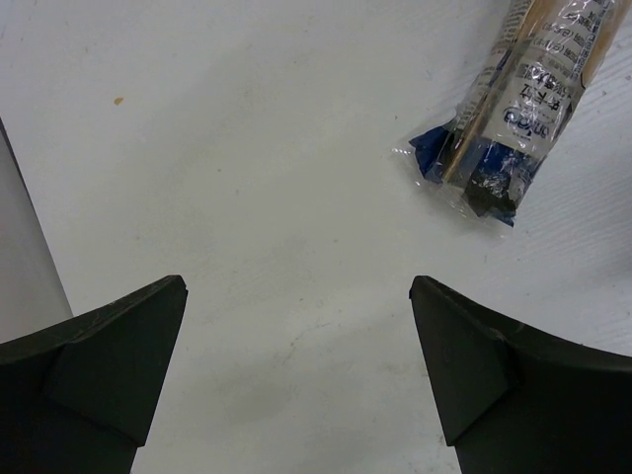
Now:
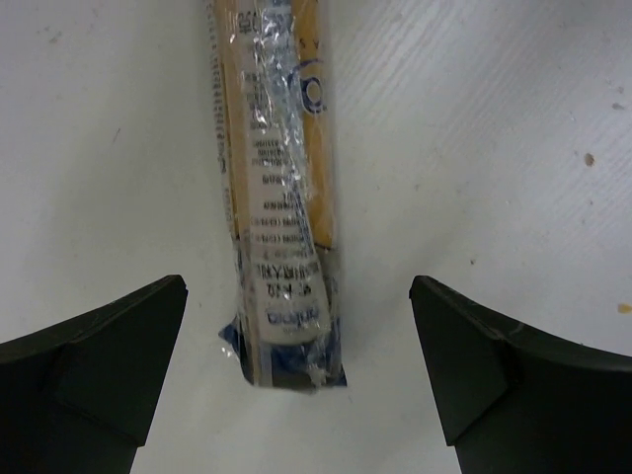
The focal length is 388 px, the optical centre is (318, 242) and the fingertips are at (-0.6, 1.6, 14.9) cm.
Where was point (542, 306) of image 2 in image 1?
out of view
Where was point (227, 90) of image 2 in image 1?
out of view
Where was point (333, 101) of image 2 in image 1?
out of view
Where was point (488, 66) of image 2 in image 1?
out of view
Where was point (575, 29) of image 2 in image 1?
out of view
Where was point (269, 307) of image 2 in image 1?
[512, 106]
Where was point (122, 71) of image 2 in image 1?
out of view
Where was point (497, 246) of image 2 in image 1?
out of view
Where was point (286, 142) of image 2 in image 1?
out of view
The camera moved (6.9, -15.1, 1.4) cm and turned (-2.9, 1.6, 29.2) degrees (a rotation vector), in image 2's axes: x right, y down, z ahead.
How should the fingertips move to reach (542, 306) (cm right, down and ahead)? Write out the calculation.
Match in image 1: out of view, so can't triangulate
Depth ≈ 19.7 cm
Right of the camera = (x - centre x) × depth / focal length = (542 - 318) × 19.7 / 388 = 11.4 cm
Down from the camera = (y - centre y) × depth / focal length = (306 - 242) × 19.7 / 388 = 3.2 cm
From the fingertips = (right, down, depth) - fingertips = (11.4, 3.2, 19.7) - (-0.6, 1.6, 14.9) = (12.0, 1.6, 4.8) cm
Between the fingers? no
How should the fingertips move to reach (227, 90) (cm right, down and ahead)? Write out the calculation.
Match in image 1: out of view, so can't triangulate
Depth ≈ 16.4 cm
Right of the camera = (x - centre x) × depth / focal length = (227 - 318) × 16.4 / 388 = -3.8 cm
Down from the camera = (y - centre y) × depth / focal length = (90 - 242) × 16.4 / 388 = -6.4 cm
From the fingertips = (right, down, depth) - fingertips = (-3.8, -6.4, 16.4) - (-0.6, 1.6, 14.9) = (-3.2, -8.0, 1.5) cm
Between the fingers? no
